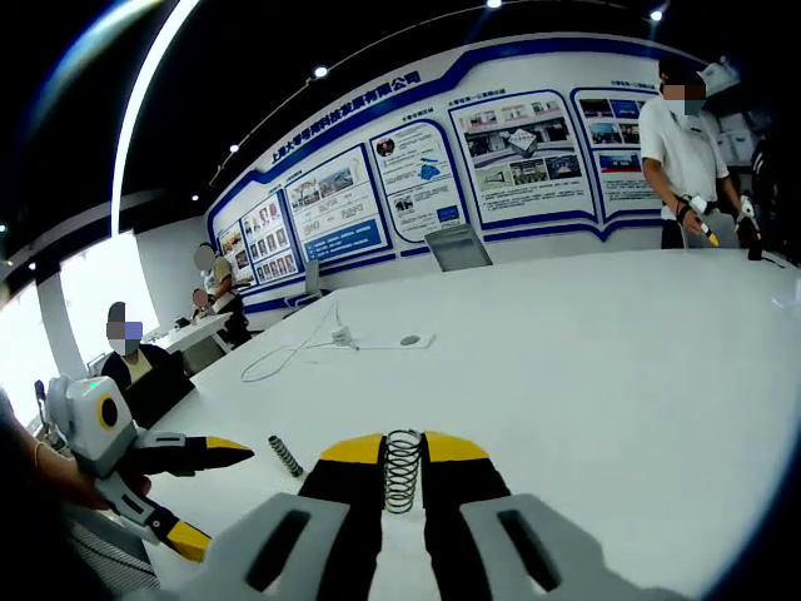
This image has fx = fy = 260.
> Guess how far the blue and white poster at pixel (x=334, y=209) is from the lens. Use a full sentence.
The blue and white poster at pixel (x=334, y=209) lies at roughly 250.2 centimetres from the camera.
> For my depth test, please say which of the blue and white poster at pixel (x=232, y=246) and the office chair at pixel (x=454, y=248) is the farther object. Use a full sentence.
Of the blue and white poster at pixel (x=232, y=246) and the office chair at pixel (x=454, y=248), the one with the larger depth is the blue and white poster.
